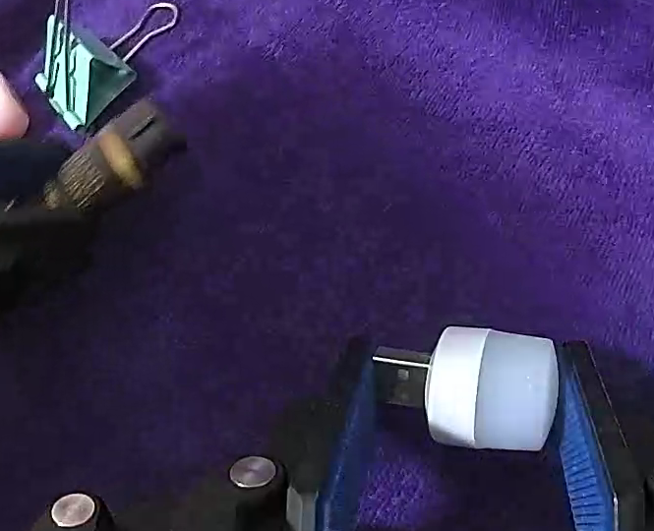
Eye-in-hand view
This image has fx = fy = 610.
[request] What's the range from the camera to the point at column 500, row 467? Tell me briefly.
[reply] Maybe 11.7 cm.
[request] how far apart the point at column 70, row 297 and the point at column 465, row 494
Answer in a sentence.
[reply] They're about 11.8 cm apart.
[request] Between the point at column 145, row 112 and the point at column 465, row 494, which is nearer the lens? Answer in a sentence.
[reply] Pretty sure it's the point at column 465, row 494.
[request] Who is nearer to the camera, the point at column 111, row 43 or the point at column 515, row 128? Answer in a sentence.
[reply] The point at column 515, row 128 is nearer.
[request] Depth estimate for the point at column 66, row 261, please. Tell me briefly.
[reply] Roughly 14.6 cm from the viewpoint.
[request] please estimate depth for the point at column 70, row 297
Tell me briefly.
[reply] Maybe 16.4 cm.
